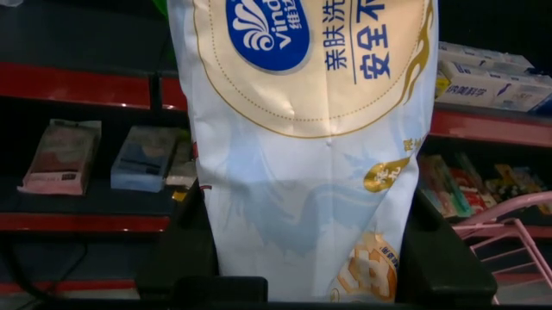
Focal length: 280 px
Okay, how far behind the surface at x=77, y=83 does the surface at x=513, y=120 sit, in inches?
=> 4.5in
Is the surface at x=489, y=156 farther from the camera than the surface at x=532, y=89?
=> yes
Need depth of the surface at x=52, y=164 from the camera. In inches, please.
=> 25.4in
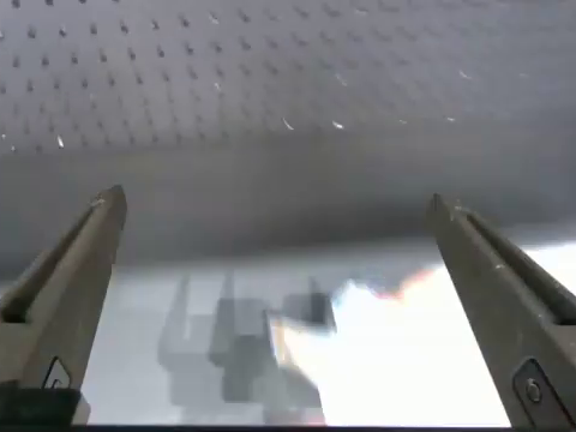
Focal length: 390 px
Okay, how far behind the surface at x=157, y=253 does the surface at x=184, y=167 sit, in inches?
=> 2.4in
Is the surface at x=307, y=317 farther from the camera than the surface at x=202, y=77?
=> no
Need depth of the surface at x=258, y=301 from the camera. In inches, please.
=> 12.9in
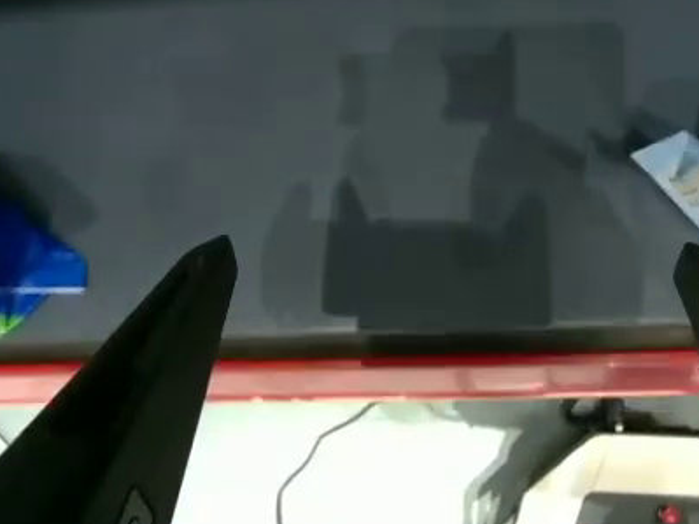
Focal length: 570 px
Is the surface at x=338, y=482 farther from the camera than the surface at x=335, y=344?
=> yes
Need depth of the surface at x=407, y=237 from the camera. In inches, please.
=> 8.0in
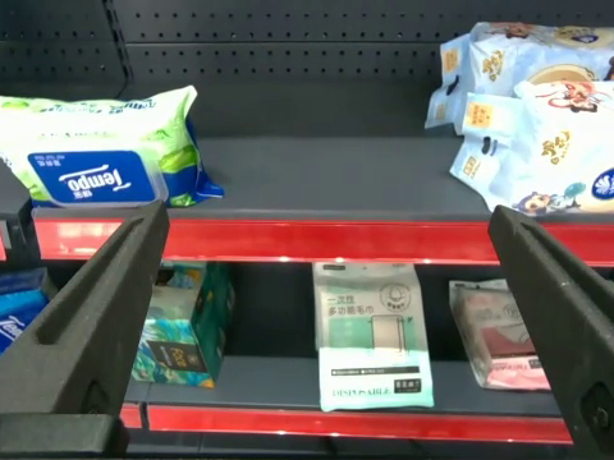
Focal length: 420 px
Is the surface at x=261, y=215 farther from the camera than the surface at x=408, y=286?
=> no
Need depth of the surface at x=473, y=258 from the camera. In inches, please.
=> 14.9in
